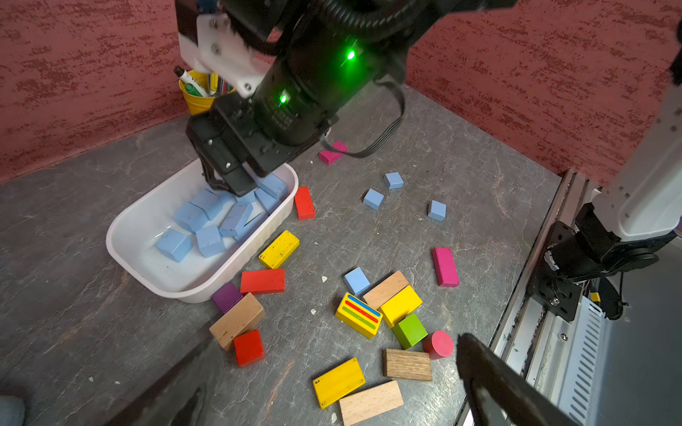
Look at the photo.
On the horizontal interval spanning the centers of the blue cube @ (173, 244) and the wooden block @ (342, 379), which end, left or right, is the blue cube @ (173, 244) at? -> left
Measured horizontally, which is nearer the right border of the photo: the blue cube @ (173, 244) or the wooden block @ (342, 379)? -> the wooden block
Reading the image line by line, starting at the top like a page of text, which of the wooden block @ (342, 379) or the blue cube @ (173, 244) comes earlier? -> the blue cube
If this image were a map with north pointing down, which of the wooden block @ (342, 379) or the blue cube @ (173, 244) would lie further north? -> the wooden block
